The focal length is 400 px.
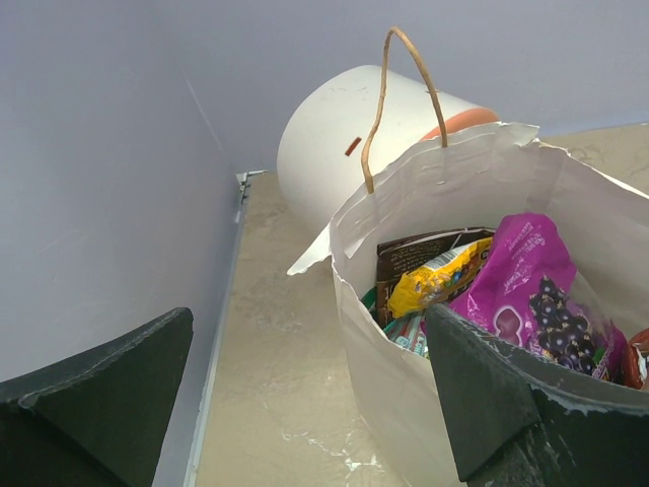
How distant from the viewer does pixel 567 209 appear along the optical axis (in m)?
0.317

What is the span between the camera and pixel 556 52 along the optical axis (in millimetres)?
585

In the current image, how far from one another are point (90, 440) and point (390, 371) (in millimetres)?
179

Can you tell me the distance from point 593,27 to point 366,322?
1.979 feet

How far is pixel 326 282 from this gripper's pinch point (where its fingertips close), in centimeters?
44.9

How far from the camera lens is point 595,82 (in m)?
0.620

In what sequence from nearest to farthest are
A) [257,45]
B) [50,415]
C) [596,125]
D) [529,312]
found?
[50,415] → [529,312] → [257,45] → [596,125]

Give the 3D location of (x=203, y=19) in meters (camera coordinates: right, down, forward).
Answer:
(-0.181, -0.325, 0.559)

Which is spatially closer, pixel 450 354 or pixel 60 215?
pixel 450 354

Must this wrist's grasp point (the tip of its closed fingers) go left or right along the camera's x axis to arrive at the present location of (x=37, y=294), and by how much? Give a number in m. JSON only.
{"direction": "left", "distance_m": 0.240}

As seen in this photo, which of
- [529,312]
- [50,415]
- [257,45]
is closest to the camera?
[50,415]

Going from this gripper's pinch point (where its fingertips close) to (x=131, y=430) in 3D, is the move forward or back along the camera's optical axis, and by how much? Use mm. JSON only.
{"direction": "back", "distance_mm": 47}

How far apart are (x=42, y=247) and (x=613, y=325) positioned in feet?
1.584

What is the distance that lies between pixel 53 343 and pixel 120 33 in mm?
368

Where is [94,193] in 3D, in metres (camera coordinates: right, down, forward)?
(-0.244, -0.056, 0.407)

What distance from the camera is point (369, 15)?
55.3 cm

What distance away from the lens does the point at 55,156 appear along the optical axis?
363 mm

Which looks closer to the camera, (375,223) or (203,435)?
(375,223)

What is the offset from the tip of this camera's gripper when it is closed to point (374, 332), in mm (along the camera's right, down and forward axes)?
(33, 23, 72)

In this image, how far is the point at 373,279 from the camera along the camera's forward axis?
1.163ft

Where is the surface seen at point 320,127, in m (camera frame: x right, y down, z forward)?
(-0.009, -0.131, 0.432)

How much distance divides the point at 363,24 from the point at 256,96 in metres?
0.207

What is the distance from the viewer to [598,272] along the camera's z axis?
343mm

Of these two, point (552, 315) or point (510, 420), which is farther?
point (552, 315)

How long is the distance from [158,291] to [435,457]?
14.67 inches

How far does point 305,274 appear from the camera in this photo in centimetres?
61.3

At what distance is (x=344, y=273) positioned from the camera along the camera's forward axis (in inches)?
12.08
